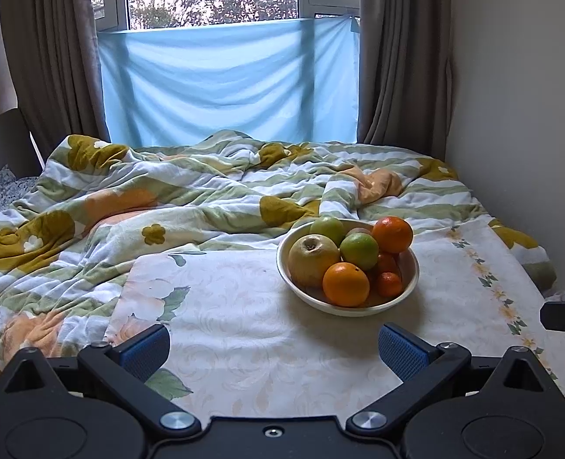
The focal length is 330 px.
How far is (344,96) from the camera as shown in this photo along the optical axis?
1.57m

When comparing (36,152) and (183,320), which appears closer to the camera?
(183,320)

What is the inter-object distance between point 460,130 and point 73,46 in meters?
1.79

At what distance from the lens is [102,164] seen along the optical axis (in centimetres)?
99.3

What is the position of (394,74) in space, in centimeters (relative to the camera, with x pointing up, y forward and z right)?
(72.2, 132.2, 51.7)

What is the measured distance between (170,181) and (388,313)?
2.662 ft

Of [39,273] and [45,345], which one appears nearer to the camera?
[45,345]

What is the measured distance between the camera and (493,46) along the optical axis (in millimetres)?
921

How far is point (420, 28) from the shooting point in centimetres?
119.8

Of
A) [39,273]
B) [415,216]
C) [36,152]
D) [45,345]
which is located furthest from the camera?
[36,152]

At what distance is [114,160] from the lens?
1003 mm

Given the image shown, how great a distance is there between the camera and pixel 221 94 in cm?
150.4

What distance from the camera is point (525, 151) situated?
87.5 centimetres

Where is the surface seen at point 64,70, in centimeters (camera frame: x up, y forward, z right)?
(75.4, 111.8, -98.8)

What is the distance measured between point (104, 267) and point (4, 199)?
2.287 ft

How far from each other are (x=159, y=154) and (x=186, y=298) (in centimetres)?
96.2

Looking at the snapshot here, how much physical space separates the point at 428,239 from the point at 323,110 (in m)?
1.23

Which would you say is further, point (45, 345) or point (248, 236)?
point (248, 236)

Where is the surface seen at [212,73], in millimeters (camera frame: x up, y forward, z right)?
(770, 1445, -337)

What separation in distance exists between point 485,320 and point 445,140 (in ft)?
4.25

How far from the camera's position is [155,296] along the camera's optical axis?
1.390 ft

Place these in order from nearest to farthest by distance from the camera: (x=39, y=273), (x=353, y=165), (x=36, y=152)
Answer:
(x=39, y=273) < (x=353, y=165) < (x=36, y=152)

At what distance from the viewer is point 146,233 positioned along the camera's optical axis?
2.656ft
